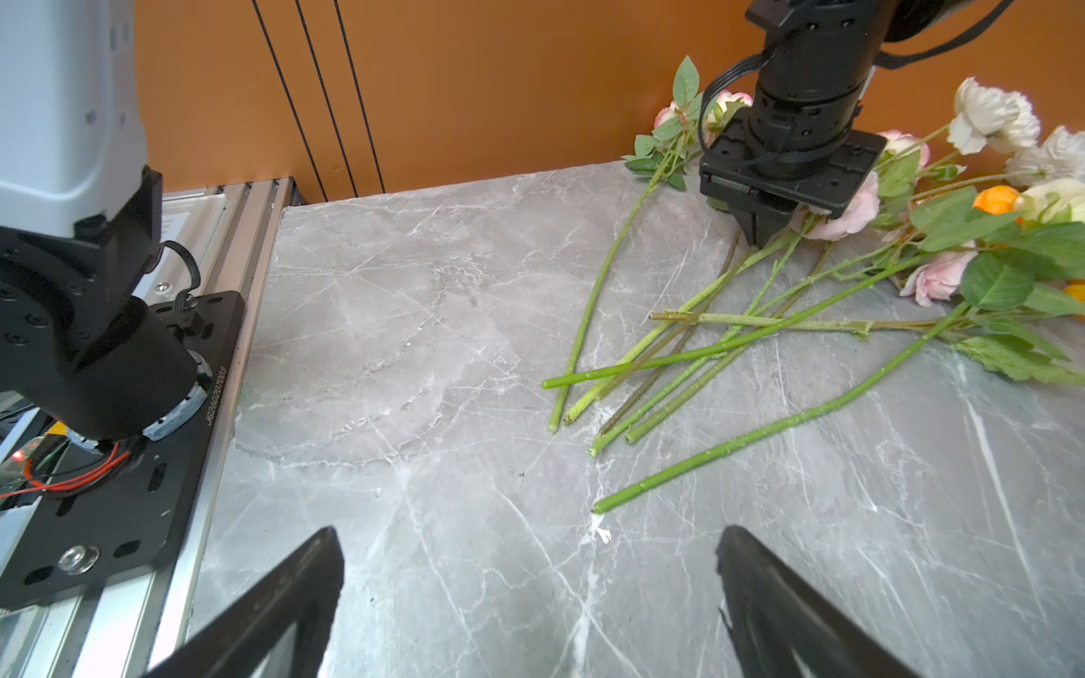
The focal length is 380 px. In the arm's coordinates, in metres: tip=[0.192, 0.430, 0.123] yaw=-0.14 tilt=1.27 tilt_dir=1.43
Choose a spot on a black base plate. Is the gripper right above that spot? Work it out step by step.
Black base plate: at (126, 518)
Where the gripper would land: (521, 637)
Offset right in the image ≈ -0.203 m
Offset up in the image ≈ 0.045 m
Image right, in the arm's axes = (cos(yaw), sin(yaw)) = (cos(-0.14), sin(-0.14)) = (0.990, -0.140)
Image up, in the arm's axes = (-sin(yaw), cos(yaw)) = (0.140, 0.990)
Move = offset right × image right + offset up × image up = -0.203 × (0.990, -0.140) + 0.045 × (0.140, 0.990) = (-0.195, 0.073) m
Target = tip + move = (0.192, 0.430) + (-0.195, 0.073) = (-0.003, 0.503) m
Distance to move = √((-0.195)² + 0.073²) = 0.208 m
Lined up (within 0.02 m)? 0.208 ≥ 0.02, so no
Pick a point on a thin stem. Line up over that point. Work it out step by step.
Thin stem: at (721, 450)
Where the gripper would land: (521, 637)
Offset right in the image ≈ 0.120 m
Offset up in the image ≈ 0.083 m
Image right, in the arm's axes = (cos(yaw), sin(yaw)) = (cos(-0.14), sin(-0.14)) = (0.990, -0.140)
Image up, in the arm's axes = (-sin(yaw), cos(yaw)) = (0.140, 0.990)
Move = offset right × image right + offset up × image up = 0.120 × (0.990, -0.140) + 0.083 × (0.140, 0.990) = (0.130, 0.065) m
Target = tip + move = (0.192, 0.430) + (0.130, 0.065) = (0.322, 0.495) m
Distance to move = √(0.130² + 0.065²) = 0.145 m
Lined up to begin with (within 0.02 m)? 0.145 ≥ 0.02, so no
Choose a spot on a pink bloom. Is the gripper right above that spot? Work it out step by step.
Pink bloom: at (936, 278)
Where the gripper would land: (521, 637)
Offset right in the image ≈ 0.344 m
Offset up in the image ≈ 0.219 m
Image right, in the arm's axes = (cos(yaw), sin(yaw)) = (cos(-0.14), sin(-0.14)) = (0.990, -0.140)
Image up, in the arm's axes = (-sin(yaw), cos(yaw)) = (0.140, 0.990)
Move = offset right × image right + offset up × image up = 0.344 × (0.990, -0.140) + 0.219 × (0.140, 0.990) = (0.371, 0.169) m
Target = tip + move = (0.192, 0.430) + (0.371, 0.169) = (0.563, 0.599) m
Distance to move = √(0.371² + 0.169²) = 0.408 m
Lined up (within 0.02 m)? 0.408 ≥ 0.02, so no
